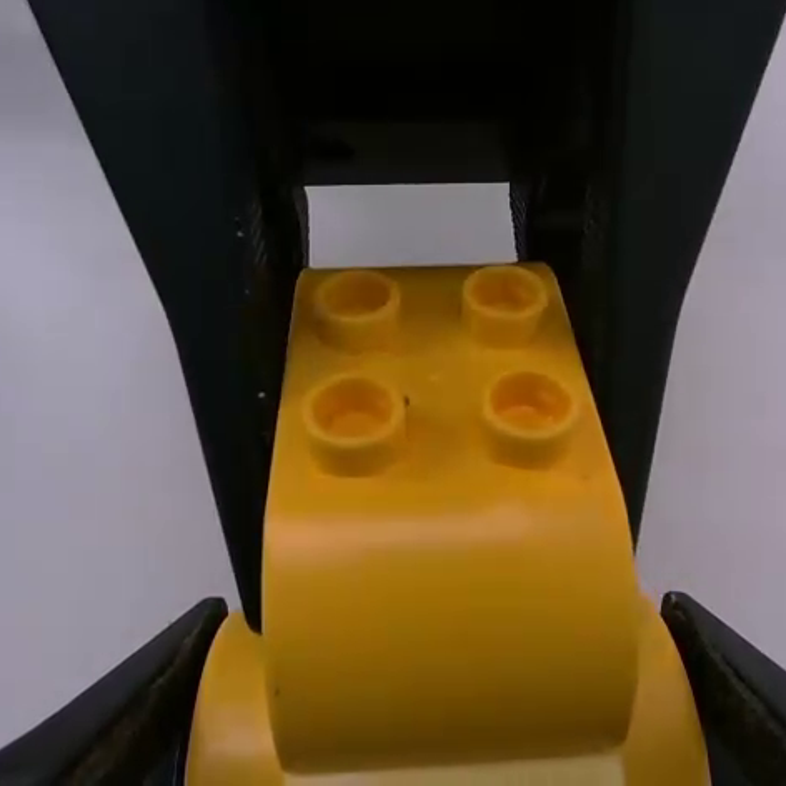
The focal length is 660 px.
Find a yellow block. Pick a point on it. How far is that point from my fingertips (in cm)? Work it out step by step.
Where the fingertips would meet: pixel (448, 633), depth ≈ 9.5 cm
Yellow block: pixel (450, 587), depth ≈ 5.9 cm
Ahead = object depth − fingertip depth = 5.9 − 9.5 = -3.6 cm
Right of the fingertips ≈ 0.0 cm
Down from the fingertips ≈ -1.7 cm
Total distance = √(ahead² + right² + down²) = √((-3.6)² + 0.0² + (-1.7)²) = 4.0 cm
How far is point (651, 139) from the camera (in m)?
0.064
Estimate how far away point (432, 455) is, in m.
0.065
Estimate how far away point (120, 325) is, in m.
0.160
